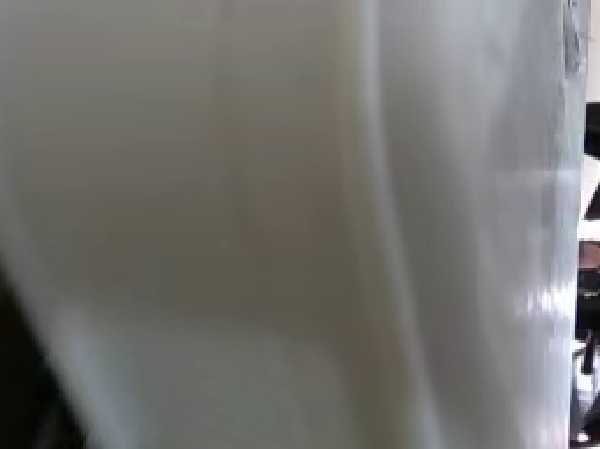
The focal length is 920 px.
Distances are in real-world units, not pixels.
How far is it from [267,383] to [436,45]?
0.02m

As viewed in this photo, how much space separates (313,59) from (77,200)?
0.66 inches

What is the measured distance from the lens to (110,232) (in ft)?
0.19

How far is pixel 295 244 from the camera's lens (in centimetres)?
5.4

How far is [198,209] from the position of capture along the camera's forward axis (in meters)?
0.05

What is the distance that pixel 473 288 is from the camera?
6.4 cm

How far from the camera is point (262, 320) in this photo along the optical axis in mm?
57

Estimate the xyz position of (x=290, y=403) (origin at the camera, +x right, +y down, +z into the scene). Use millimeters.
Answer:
(0, 11, 60)

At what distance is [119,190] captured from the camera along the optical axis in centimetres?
5.6

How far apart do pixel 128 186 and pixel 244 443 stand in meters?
0.02

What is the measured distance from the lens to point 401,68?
52mm

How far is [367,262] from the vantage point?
0.176 feet

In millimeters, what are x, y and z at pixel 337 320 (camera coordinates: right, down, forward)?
(2, 6, 56)

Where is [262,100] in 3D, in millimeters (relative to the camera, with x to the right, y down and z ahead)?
(-2, -7, 51)

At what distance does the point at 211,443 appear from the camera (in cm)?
6.4
